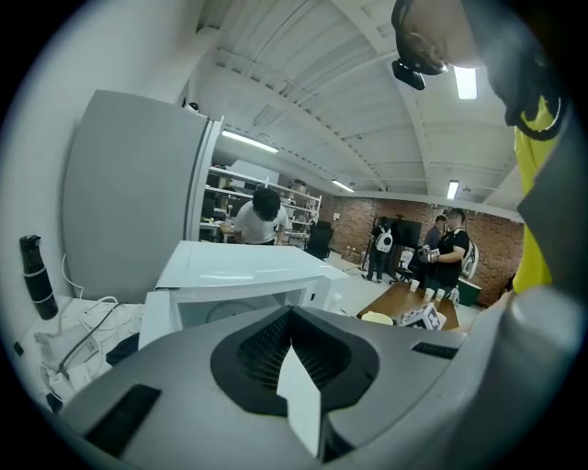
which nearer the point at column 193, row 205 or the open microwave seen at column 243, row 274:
the open microwave seen at column 243, row 274
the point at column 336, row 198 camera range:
5.48 m
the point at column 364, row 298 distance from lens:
2.35 m
